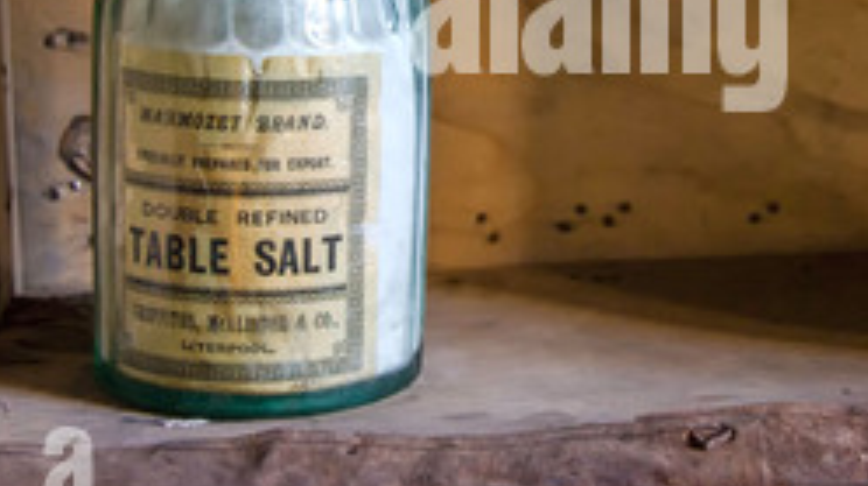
<question>Based on this photo, what's the distance between the glass jar at pixel column 257, row 113 and the paper label on jar at pixel column 246, row 222?
A: 0.031 m
B: 0.061 m</question>
<answer>A: 0.031 m</answer>
<question>distance from camera to the surface at column 789, row 120?
A: 1.564 m
B: 1.011 m
C: 2.418 m</question>
<answer>B: 1.011 m</answer>
<question>From the camera, how far is the glass jar at pixel column 257, row 113?
A: 0.822 m
B: 0.339 m
C: 0.528 m
D: 1.280 m</question>
<answer>A: 0.822 m</answer>
<question>Estimate the camera's range to the paper label on jar at pixel column 246, row 222.
A: 0.542 m
B: 1.257 m
C: 0.825 m
D: 1.914 m</question>
<answer>C: 0.825 m</answer>
